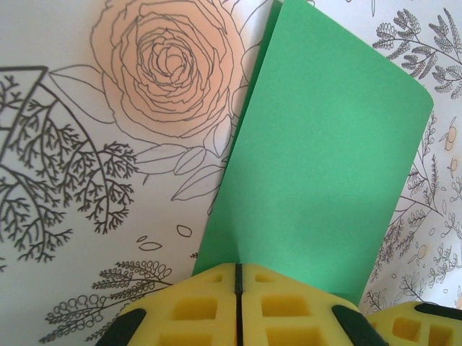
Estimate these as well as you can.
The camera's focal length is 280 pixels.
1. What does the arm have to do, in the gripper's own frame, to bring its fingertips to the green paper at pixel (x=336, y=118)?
right 36 mm / up 45 mm / forward 34 mm
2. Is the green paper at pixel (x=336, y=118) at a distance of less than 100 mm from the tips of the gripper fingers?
yep
